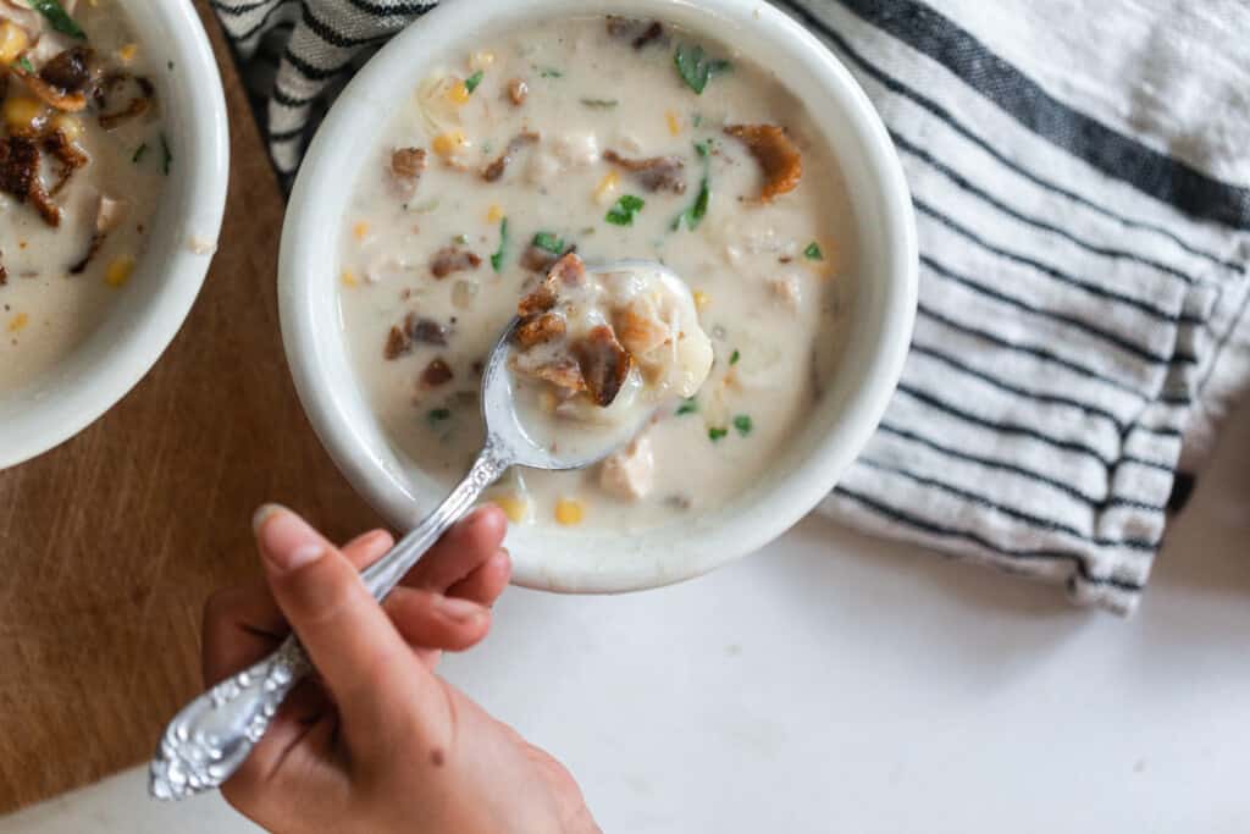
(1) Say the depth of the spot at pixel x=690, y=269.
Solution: 49.4 centimeters.
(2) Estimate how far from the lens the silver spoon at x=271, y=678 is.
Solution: 43.4 centimeters.
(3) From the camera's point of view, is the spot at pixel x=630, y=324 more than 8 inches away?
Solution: Yes.
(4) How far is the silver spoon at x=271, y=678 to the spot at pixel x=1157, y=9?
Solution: 31.3 centimeters.
